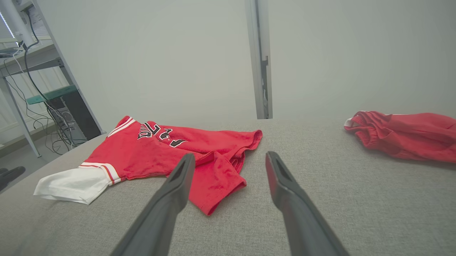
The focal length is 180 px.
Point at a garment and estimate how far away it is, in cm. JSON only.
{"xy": [415, 136], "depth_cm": 23.7}
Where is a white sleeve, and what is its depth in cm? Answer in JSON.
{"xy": [76, 185], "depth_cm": 30.3}
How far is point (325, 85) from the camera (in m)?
0.66
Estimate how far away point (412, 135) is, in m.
0.24
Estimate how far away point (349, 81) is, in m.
0.63
